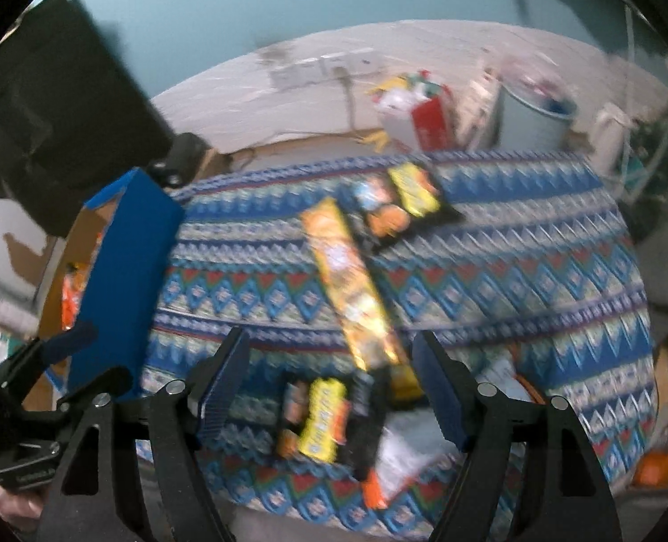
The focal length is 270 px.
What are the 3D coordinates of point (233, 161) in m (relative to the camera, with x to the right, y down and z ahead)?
(-0.419, -0.454, 1.023)

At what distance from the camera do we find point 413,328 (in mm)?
249

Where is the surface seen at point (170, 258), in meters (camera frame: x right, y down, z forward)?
(-0.223, -0.016, 0.327)

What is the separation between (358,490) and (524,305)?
227 millimetres

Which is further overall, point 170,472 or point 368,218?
point 368,218

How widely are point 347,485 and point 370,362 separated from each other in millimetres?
113

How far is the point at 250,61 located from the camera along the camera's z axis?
0.634 m

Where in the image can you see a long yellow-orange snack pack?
(346, 279)

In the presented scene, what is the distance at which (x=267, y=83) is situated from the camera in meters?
0.716

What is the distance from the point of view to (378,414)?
6.68 inches

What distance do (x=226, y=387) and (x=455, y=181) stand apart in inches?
11.75

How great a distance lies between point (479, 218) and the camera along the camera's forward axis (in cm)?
26.8

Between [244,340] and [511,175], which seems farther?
[511,175]

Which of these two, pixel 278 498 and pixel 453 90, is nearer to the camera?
pixel 278 498

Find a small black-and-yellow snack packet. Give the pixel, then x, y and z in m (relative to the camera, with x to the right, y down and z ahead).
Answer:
(323, 421), at (-0.007, 0.112, 0.182)

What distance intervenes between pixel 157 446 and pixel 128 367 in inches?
11.66

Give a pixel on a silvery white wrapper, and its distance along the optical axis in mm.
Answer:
(404, 461), 146 mm

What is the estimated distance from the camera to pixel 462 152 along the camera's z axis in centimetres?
28.5

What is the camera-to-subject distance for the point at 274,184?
0.341m

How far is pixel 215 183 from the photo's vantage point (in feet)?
1.211
